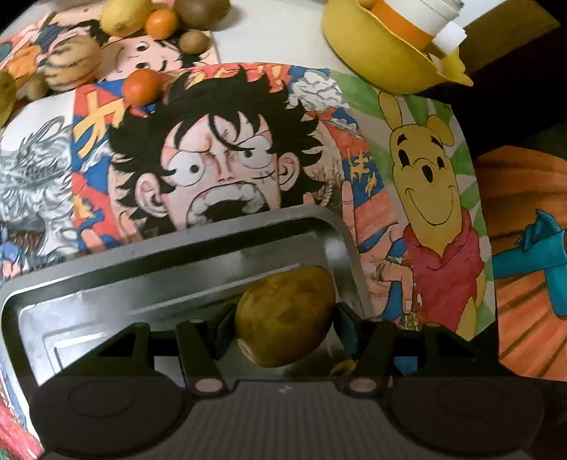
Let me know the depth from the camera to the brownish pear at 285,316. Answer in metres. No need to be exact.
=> 0.12 metres.
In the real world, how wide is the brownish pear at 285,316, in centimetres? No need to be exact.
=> 5 centimetres.
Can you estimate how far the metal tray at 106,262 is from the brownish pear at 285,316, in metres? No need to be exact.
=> 0.12 metres.
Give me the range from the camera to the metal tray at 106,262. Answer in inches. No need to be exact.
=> 6 inches.
